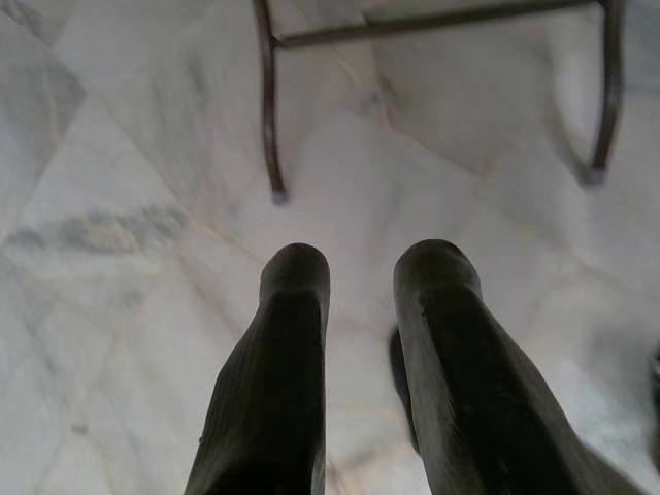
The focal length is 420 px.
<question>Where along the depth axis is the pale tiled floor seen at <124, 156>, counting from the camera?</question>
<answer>The pale tiled floor seen at <124, 156> sits about 74.8cm away.</answer>
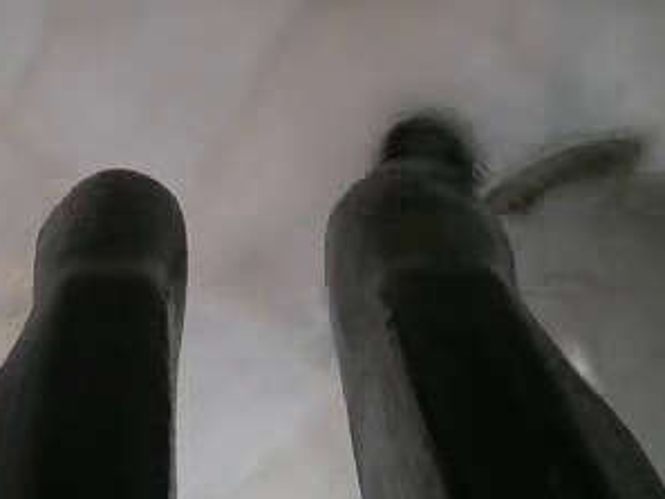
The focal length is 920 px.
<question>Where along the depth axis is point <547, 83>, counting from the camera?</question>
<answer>Point <547, 83> sits about 59.7cm away.</answer>
